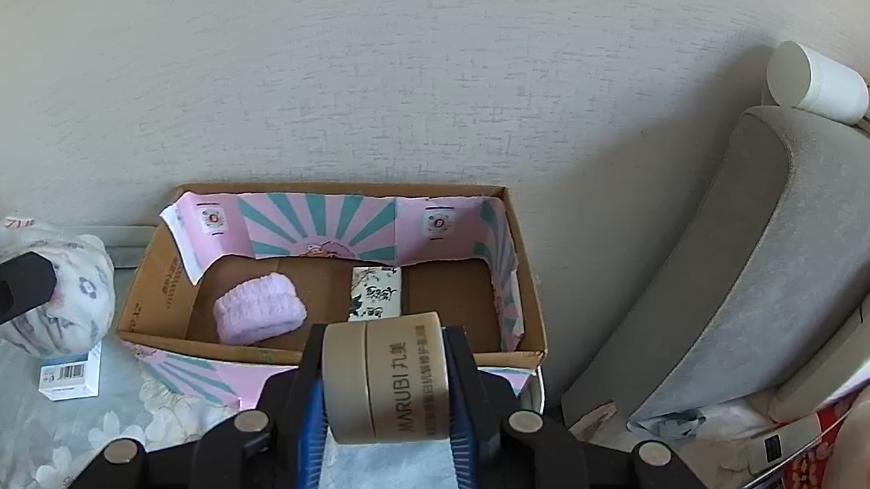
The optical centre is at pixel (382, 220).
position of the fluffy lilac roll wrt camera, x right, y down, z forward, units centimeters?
(-11.0, 7.3, 37.1)
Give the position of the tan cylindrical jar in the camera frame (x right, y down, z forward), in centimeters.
(0.1, 3.5, 9.5)
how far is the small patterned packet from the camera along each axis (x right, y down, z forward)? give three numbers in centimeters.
(-0.7, 6.0, 39.9)
